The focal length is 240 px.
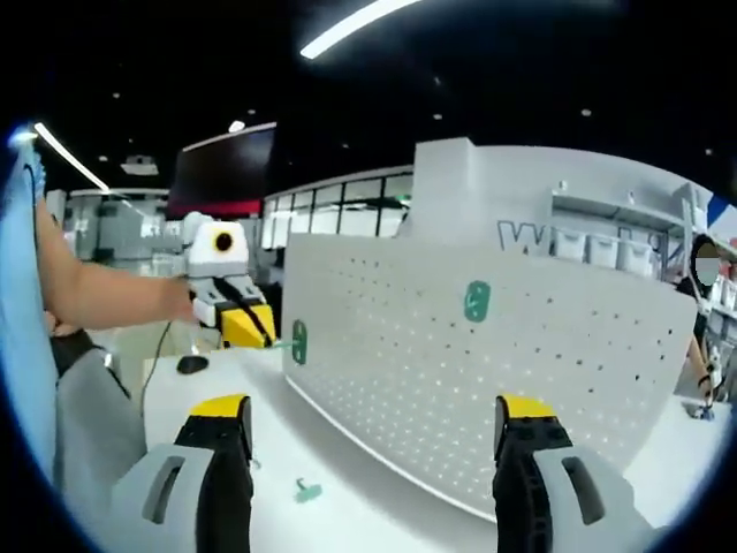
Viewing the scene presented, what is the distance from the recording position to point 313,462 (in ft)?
1.07

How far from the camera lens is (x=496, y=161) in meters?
2.30

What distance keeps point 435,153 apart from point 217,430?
10.304 ft

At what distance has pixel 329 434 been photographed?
40.6 centimetres

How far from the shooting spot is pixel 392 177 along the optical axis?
3810 mm

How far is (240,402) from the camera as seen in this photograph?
0.294ft

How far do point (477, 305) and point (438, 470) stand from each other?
0.832ft

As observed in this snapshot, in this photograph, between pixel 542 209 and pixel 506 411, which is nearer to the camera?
pixel 506 411

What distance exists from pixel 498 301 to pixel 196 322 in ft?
1.18

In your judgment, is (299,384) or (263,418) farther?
(299,384)

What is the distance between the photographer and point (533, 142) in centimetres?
193.7

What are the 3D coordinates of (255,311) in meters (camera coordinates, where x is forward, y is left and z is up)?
(0.204, 0.108, -0.023)

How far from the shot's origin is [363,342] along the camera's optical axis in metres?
0.37

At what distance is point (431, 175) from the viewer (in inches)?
104.73

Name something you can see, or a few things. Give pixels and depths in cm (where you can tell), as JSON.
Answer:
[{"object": "green hook", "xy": [476, 302], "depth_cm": 24.7}, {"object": "white pegboard", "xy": [461, 369], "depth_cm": 26.0}, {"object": "table", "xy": [346, 507]}]

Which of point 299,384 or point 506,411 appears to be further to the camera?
point 299,384

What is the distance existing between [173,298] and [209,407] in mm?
235

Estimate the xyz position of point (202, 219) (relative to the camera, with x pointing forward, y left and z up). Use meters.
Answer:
(0.219, 0.193, 0.075)
